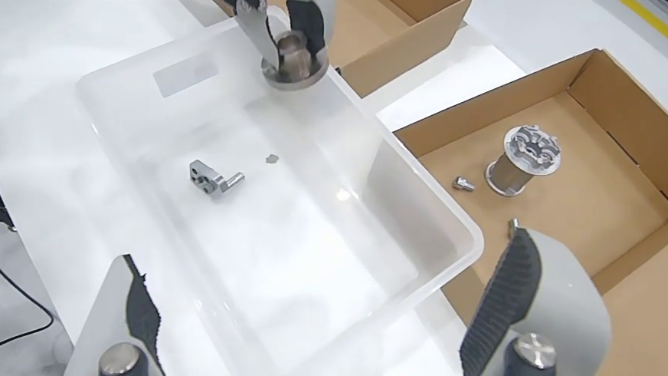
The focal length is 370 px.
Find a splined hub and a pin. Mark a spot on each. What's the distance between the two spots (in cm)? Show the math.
Splined hub: at (522, 162), depth ≈ 34.9 cm
Pin: at (234, 181), depth ≈ 36.6 cm
Difference in the image plane ≈ 28.1 cm
Depth difference = 36.6 - 34.9 = 1.7 cm
Distance = √(difference in the image plane² + depth difference²) = √(28.1² + 1.7²) = 28.2 cm
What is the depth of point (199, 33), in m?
0.325
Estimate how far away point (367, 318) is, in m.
0.333
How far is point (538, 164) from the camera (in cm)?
34.9
